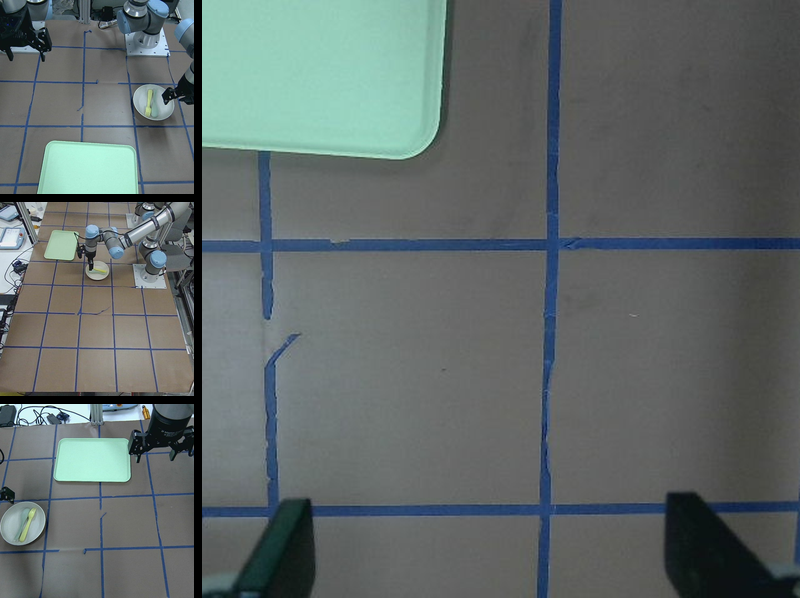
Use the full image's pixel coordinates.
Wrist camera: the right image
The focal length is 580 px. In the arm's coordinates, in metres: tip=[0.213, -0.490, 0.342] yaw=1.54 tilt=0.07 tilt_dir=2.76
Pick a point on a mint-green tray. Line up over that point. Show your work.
Mint-green tray: pixel (239, 62)
Going straight down, the gripper lands at: (451, 351)
Offset right in the picture ≈ -0.164 m
Offset up in the picture ≈ 0.239 m
Picture right, in the arm's axes = (cos(yaw), sin(yaw)) = (cos(1.54), sin(1.54)) = (0.031, 1.000)
Picture up, in the arm's axes = (-sin(yaw), cos(yaw)) = (-1.000, 0.031)
Move = offset right × picture right + offset up × picture up = -0.164 × (0.031, 1.000) + 0.239 × (-1.000, 0.031) = (-0.244, -0.157) m
Target = tip + move = (0.213, -0.490) + (-0.244, -0.157) = (-0.031, -0.647) m
Distance to move = √((-0.244)² + (-0.157)²) = 0.290 m
Lined up to begin with (within 0.02 m)? 0.290 ≥ 0.02, so no
